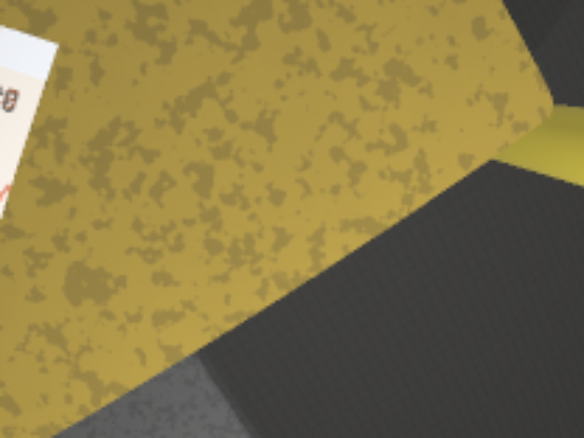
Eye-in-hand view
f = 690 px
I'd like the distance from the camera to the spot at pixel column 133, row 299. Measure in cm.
32.9 centimetres.
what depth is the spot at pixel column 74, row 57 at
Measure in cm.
30.2 centimetres.
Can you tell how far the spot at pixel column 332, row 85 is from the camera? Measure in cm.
32.5 centimetres.
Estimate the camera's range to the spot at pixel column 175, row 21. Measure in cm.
30.7 centimetres.
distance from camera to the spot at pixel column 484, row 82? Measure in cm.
33.6 centimetres.
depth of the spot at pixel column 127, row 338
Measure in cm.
33.2 centimetres.
